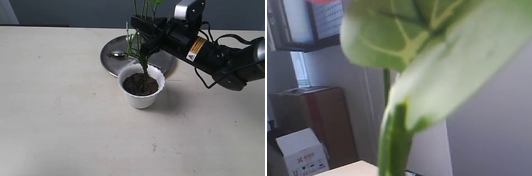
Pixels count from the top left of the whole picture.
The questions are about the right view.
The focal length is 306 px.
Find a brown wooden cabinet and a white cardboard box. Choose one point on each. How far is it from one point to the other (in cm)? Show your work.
Brown wooden cabinet: pixel (321, 121), depth ~ 186.3 cm
White cardboard box: pixel (303, 154), depth ~ 166.5 cm
Gap across the image ~ 18.9 cm
Depth gap = 186.3 - 166.5 = 19.8 cm
Total distance = sqrt(gap across the image**2 + depth gap**2) = sqrt(18.9**2 + 19.8**2) = 27.4 cm
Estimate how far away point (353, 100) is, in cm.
187.8
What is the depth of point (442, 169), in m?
1.29
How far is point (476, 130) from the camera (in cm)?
102.1
